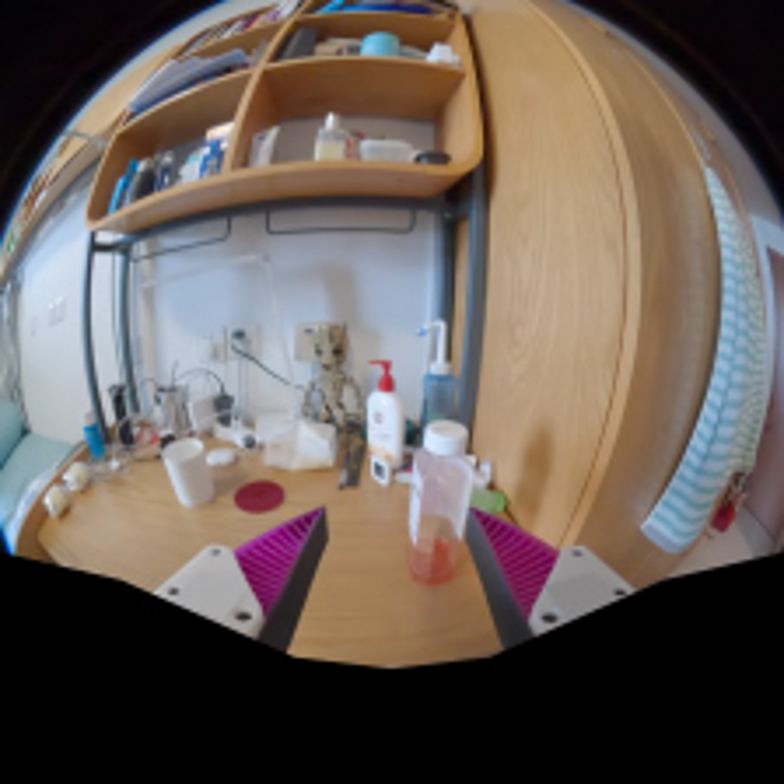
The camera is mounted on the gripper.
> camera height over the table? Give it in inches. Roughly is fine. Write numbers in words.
Twelve inches.
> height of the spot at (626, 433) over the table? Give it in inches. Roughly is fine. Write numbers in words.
Eight inches.
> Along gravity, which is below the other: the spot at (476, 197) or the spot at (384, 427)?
The spot at (384, 427).
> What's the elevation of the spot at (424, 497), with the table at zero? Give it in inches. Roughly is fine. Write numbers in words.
Five inches.
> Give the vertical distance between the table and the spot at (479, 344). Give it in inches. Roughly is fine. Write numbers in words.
Nine inches.
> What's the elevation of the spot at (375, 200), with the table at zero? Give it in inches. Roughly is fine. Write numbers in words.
Nineteen inches.
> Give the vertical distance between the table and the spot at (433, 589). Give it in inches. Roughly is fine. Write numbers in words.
Zero inches.
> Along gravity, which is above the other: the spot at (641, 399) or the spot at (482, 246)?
The spot at (482, 246).
